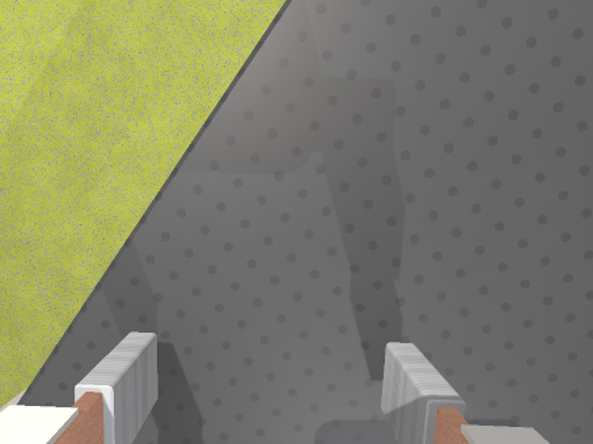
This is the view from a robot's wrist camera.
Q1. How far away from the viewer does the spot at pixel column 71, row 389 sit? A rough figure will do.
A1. Approximately 5 inches

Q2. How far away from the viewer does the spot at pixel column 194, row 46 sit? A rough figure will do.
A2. Approximately 37 inches

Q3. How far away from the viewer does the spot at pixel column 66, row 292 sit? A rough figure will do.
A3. Approximately 38 inches

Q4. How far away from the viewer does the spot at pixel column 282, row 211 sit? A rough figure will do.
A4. Approximately 5 inches

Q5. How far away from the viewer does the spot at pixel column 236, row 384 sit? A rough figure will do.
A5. Approximately 5 inches

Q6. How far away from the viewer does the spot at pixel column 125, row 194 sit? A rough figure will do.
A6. Approximately 37 inches

